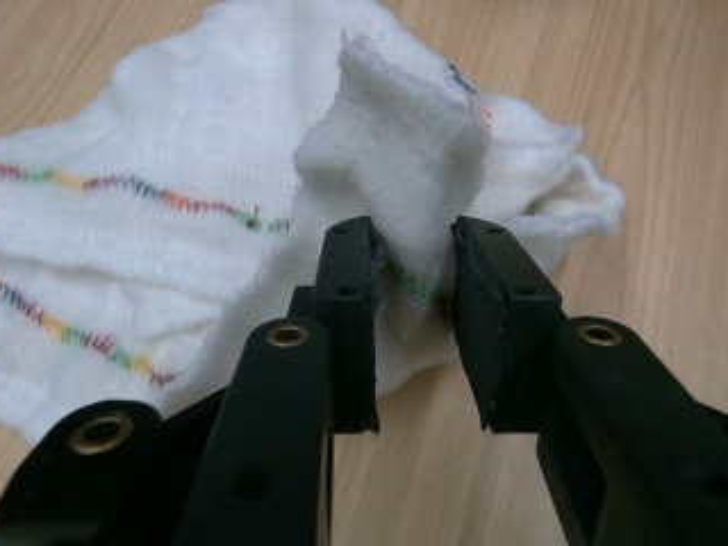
> Calculate the distance from pixel column 67, row 228 to the cloth at column 399, row 160. (in m) Just the number.
0.114
> Is the distance from the camera to the cloth at column 399, row 160 greater than the distance to pixel column 60, row 369? (yes/no)
No.
> Between pixel column 362, row 501 and pixel column 674, row 67, what's the distance in m? Just the number.
0.180
